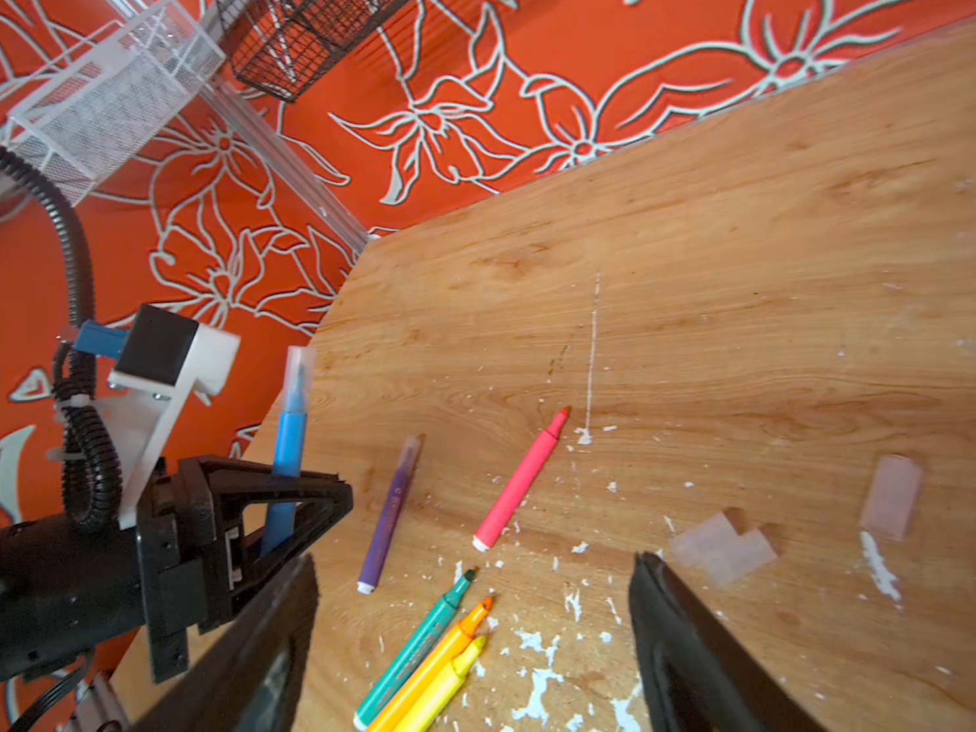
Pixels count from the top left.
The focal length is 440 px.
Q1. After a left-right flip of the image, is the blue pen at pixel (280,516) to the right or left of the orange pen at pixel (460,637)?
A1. right

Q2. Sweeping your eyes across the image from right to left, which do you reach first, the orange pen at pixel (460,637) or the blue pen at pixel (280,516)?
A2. the orange pen

